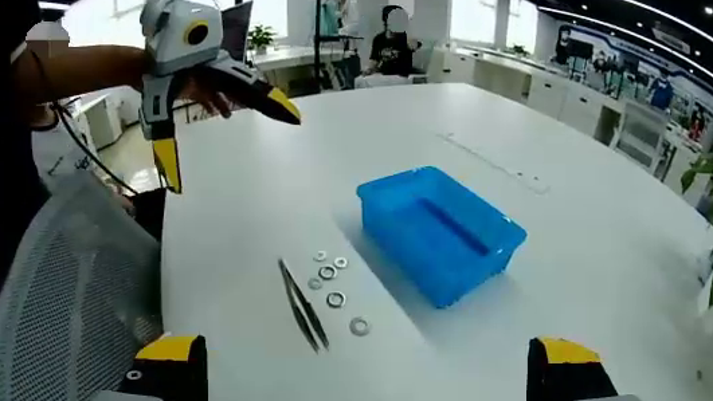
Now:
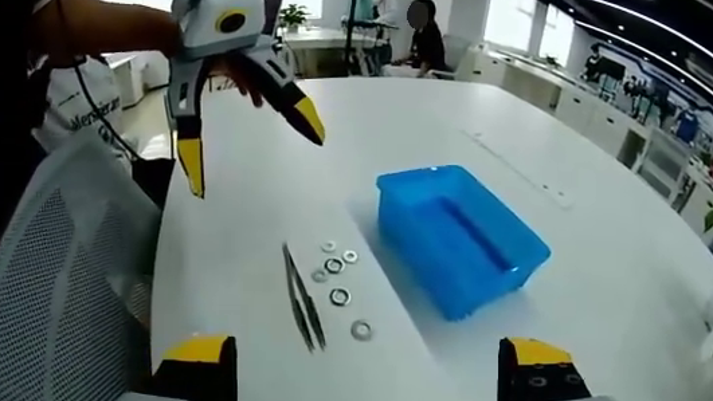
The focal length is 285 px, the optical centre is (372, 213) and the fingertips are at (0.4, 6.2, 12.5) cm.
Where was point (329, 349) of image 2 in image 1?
[332, 347]
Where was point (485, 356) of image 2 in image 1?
[476, 338]
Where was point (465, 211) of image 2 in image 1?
[444, 208]
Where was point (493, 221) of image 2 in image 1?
[470, 214]
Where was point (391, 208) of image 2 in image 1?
[373, 214]
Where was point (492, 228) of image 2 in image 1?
[470, 220]
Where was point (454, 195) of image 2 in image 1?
[432, 194]
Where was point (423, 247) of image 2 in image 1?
[406, 245]
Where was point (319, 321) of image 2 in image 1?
[320, 323]
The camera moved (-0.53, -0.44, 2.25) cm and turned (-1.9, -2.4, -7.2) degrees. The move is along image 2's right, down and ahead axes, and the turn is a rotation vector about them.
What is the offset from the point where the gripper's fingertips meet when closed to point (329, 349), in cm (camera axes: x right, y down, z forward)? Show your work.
In image 1: (332, 347)
Lens distortion: small
Corrected for the turn = (332, 347) rotated by (1.9, 2.4, 7.2) degrees = (329, 330)
Shift in y = 330 - 349 = -19 px
Pixels from centre = 330 - 213 = 117 px
Depth = (focal length * move down - pixels from centre * move ahead) / shift = (285 * (-0.44) - 117 * 2.25) / (-19) = (-125.4 - 263.25) / (-19) = -388.65 / (-19) = 20.5 cm
Right of the camera: about -3.4 cm
Down from the camera: about 10.8 cm
From the fingertips = (right, down, depth) - fingertips = (-3.4, 10.8, 20.5) - (0.4, 6.2, 12.5) = (-3.8, 4.6, 8.0) cm
If I closed now, would that point be between the fingertips? no
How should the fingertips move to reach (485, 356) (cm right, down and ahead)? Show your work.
In image 1: (476, 338)
Lens distortion: too large to triangulate
Depth by eye: about 20.8 cm
Right of the camera: about 9.6 cm
Down from the camera: about 12.2 cm
From the fingertips = (right, down, depth) - fingertips = (9.6, 12.2, 20.8) - (0.4, 6.2, 12.5) = (9.2, 6.0, 8.3) cm
If I closed now, would that point be between the fingertips? no
